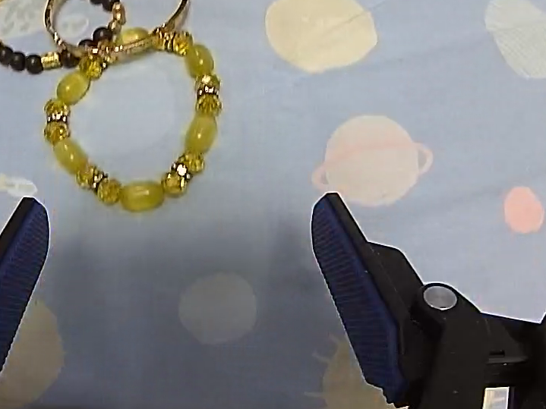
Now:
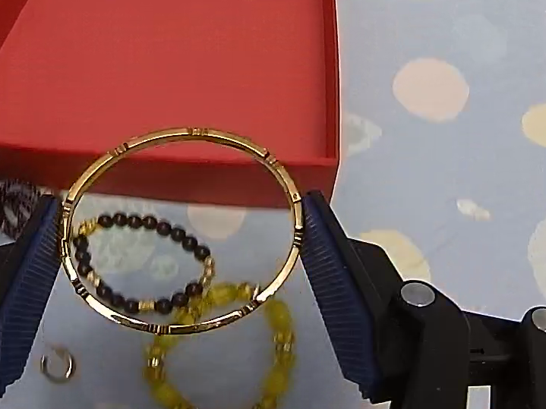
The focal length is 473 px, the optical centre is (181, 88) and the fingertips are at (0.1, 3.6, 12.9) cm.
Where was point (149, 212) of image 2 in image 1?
out of view
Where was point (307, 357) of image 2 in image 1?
[234, 110]
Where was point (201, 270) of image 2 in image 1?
[110, 17]
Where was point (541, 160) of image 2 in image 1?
out of view
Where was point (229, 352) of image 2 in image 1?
[143, 102]
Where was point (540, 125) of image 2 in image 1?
out of view
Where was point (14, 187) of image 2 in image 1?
out of view
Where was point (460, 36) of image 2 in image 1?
out of view
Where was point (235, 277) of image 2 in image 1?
[148, 25]
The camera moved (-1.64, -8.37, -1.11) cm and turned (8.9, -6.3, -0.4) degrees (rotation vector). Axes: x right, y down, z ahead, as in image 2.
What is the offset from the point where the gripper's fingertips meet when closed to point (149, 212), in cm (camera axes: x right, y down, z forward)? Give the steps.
In image 1: out of view, so can't triangulate
Depth by eye ≈ 23.6 cm
Right of the camera = (x − centre x) × depth ÷ focal length = (149 − 181) × 23.6 ÷ 473 = -1.6 cm
Down from the camera = (y − centre y) × depth ÷ focal length = (212 − 88) × 23.6 ÷ 473 = 6.2 cm
Offset = (right, down, depth) − fingertips = (-1.6, 6.2, 23.6) − (0.1, 3.6, 12.9) = (-1.7, 2.6, 10.7) cm
Between the fingers? no
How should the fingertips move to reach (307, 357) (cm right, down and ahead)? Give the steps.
In image 1: (234, 110)
Lens distortion: too large to triangulate
Depth by eye ≈ 17.7 cm
Right of the camera ≈ 5.5 cm
Down from the camera ≈ 11.8 cm
Offset = (right, down, depth) − fingertips = (5.5, 11.8, 17.7) − (0.1, 3.6, 12.9) = (5.4, 8.2, 4.8) cm
Between the fingers? no
